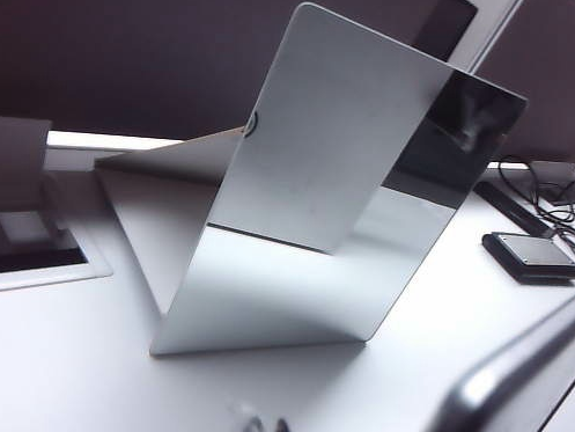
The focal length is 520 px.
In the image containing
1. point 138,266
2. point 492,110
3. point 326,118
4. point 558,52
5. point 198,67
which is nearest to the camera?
point 326,118

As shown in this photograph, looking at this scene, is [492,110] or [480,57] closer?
[492,110]

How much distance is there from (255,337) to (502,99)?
22.6cm

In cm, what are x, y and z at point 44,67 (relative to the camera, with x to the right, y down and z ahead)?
(-18.1, -11.1, 40.9)

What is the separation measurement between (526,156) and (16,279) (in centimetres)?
99.6

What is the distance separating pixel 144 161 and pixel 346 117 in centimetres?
23.8

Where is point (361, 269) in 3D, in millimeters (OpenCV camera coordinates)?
(52, 38, 368)

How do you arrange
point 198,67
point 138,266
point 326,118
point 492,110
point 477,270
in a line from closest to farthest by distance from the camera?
point 326,118
point 492,110
point 138,266
point 198,67
point 477,270

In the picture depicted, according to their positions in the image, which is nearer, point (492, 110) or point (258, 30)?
point (492, 110)

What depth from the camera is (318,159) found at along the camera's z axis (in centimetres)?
28.5

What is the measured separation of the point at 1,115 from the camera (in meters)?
0.41

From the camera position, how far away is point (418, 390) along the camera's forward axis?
1.427ft

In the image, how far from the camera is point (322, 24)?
0.24 m

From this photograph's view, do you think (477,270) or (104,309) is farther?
(477,270)

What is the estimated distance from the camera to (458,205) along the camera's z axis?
14.44 inches

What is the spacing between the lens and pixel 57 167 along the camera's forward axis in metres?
0.47

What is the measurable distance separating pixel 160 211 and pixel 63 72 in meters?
0.13

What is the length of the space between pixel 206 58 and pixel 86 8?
0.11m

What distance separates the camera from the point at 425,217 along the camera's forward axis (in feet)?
1.18

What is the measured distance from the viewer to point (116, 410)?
0.30 m

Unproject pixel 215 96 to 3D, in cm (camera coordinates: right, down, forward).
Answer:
(-6.9, -11.5, 51.6)

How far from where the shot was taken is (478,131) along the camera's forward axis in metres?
0.32
